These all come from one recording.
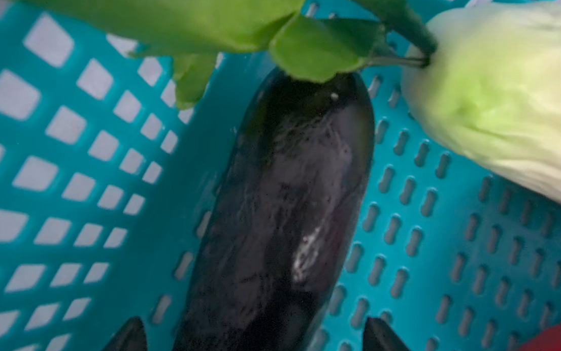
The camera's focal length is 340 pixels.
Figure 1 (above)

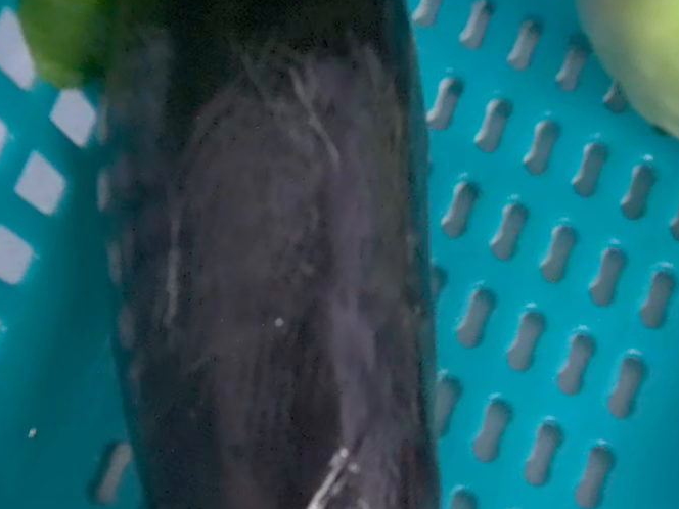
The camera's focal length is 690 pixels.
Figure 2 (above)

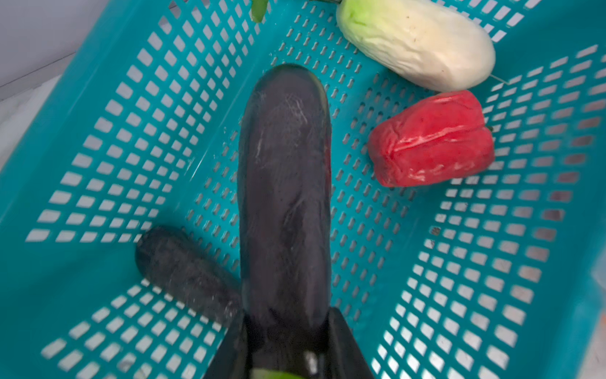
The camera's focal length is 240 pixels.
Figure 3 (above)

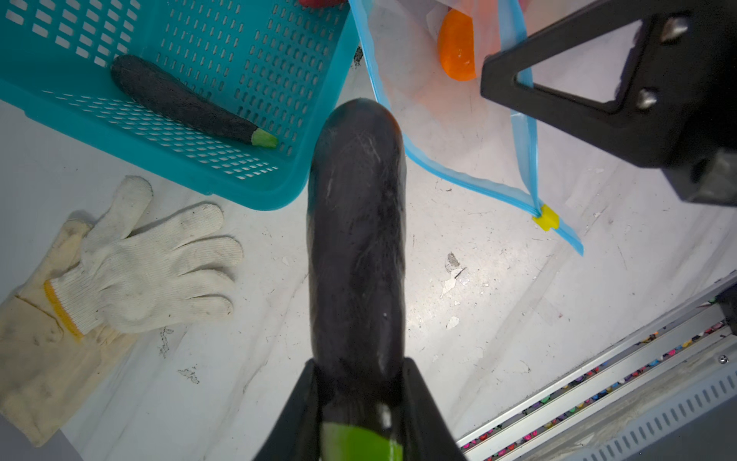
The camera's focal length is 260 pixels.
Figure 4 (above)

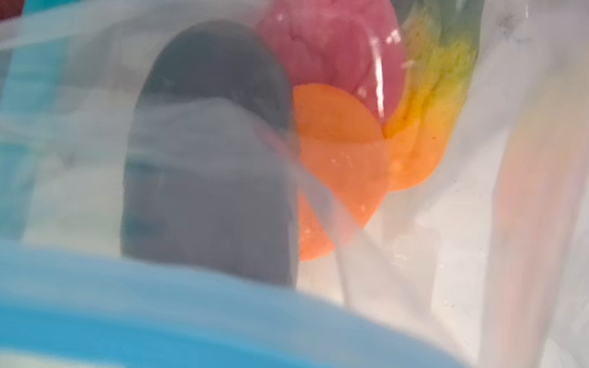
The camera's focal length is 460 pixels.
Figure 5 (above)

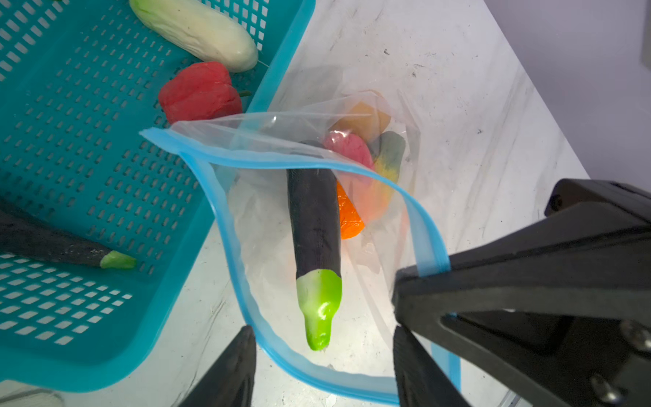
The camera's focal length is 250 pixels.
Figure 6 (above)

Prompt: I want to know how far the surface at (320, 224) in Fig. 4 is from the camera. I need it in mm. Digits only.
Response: 88

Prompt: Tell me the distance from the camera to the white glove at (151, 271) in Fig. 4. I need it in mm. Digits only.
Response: 290

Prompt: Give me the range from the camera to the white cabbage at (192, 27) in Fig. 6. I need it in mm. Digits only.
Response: 255

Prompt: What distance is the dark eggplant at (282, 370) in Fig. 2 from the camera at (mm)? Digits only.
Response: 70

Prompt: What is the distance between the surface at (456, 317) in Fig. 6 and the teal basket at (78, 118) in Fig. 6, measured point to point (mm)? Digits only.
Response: 366

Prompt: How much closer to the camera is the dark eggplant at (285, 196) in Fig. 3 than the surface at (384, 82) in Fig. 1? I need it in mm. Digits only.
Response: 50

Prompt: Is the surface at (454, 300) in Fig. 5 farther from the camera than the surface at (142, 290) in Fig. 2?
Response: Yes.

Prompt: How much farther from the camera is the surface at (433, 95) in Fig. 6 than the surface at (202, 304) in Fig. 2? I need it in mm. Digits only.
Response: 328

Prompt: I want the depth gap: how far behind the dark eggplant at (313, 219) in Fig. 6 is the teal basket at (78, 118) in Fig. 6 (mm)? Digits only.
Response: 85

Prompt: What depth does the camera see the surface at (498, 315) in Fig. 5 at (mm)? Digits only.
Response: 280

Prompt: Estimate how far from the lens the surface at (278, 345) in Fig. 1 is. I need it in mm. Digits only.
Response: 82

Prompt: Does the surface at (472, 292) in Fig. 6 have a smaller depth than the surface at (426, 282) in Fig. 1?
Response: Yes.

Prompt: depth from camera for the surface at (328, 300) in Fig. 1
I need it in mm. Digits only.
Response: 89

